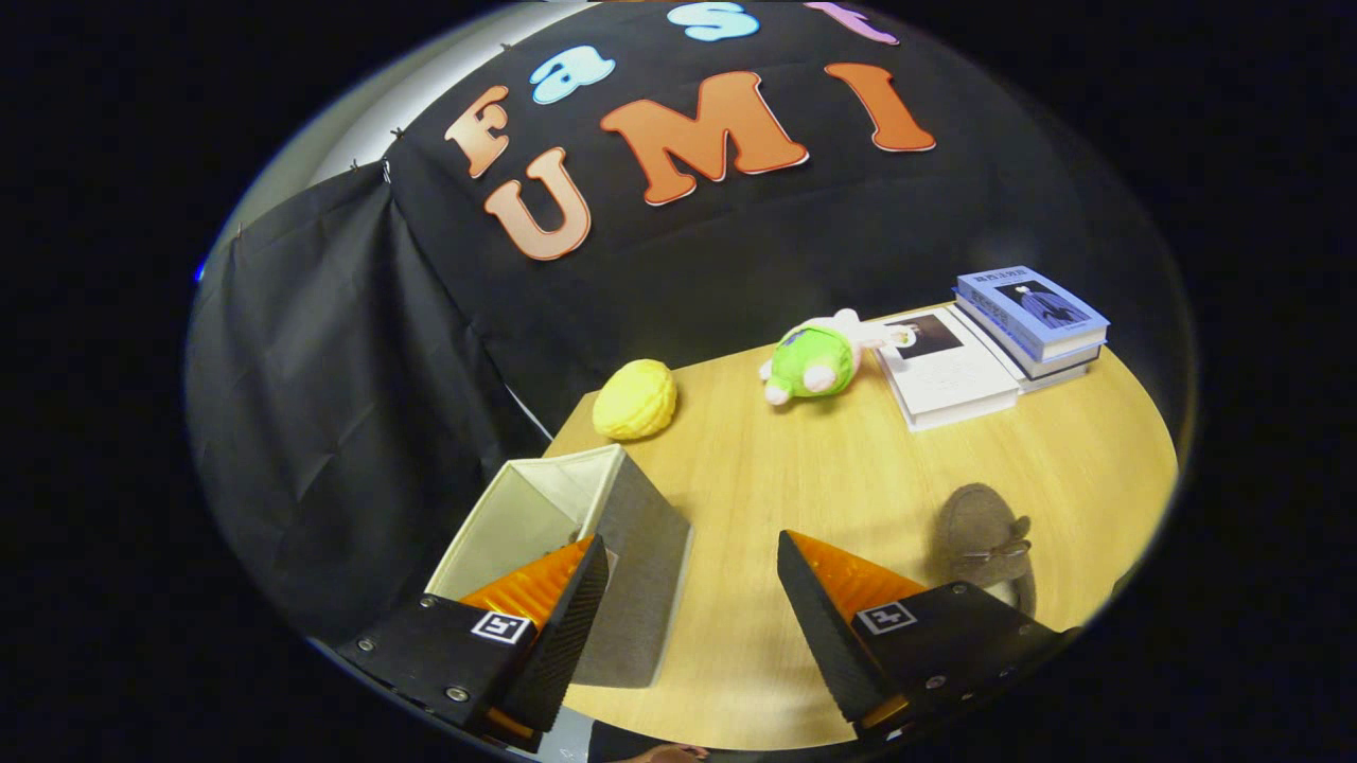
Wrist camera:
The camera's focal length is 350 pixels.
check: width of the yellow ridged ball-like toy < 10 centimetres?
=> no
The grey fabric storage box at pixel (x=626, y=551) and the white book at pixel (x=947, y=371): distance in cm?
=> 46
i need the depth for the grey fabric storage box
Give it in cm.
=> 28
